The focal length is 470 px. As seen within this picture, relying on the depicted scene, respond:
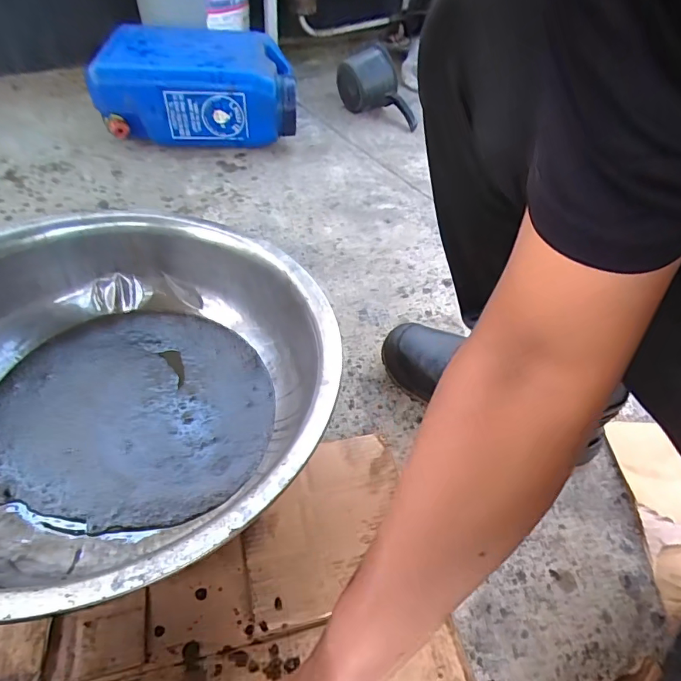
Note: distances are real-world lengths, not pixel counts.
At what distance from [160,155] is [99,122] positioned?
0.579 ft

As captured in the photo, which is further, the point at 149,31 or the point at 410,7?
the point at 410,7

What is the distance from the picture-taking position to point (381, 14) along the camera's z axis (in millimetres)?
1481

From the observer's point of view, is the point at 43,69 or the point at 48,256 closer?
the point at 48,256

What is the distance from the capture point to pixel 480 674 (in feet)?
1.46

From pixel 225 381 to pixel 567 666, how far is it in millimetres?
488

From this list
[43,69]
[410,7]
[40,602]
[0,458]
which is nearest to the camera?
[40,602]

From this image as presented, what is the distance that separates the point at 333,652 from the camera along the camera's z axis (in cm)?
29.2

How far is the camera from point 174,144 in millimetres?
1052

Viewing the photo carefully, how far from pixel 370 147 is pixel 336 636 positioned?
1.07 m

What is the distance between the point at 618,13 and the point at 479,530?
0.27m

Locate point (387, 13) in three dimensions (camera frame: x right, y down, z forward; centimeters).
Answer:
(15.1, -104.8, 149.5)

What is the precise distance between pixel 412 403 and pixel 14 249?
557 millimetres

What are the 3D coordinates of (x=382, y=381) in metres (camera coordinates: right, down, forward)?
(0.060, 0.059, 0.666)

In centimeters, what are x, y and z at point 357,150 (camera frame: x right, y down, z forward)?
(4.2, -45.9, 112.4)

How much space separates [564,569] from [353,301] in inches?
18.48

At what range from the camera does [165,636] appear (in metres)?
0.44

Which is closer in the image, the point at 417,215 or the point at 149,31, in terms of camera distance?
the point at 417,215

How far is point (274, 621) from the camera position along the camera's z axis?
1.483 feet

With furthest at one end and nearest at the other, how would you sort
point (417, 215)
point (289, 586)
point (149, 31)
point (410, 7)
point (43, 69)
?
point (410, 7) > point (43, 69) > point (149, 31) > point (417, 215) > point (289, 586)

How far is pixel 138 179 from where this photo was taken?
0.96 metres

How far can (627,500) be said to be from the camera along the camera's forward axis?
0.58 metres

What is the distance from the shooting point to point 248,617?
0.45m
